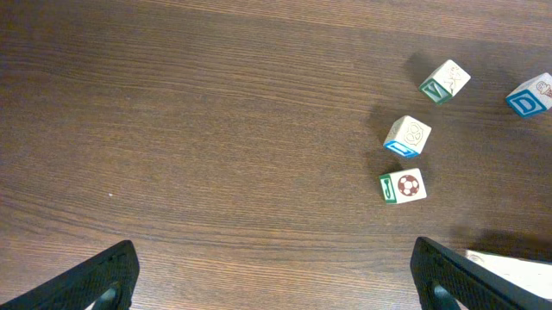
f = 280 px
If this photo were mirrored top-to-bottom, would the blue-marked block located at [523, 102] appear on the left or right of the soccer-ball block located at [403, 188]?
right
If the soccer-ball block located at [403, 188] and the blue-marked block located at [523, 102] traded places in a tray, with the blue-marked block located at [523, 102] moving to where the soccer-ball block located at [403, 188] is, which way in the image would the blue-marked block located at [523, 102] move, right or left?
left
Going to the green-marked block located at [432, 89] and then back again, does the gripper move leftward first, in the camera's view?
no
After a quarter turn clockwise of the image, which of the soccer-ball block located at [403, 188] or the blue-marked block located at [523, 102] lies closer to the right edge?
the blue-marked block
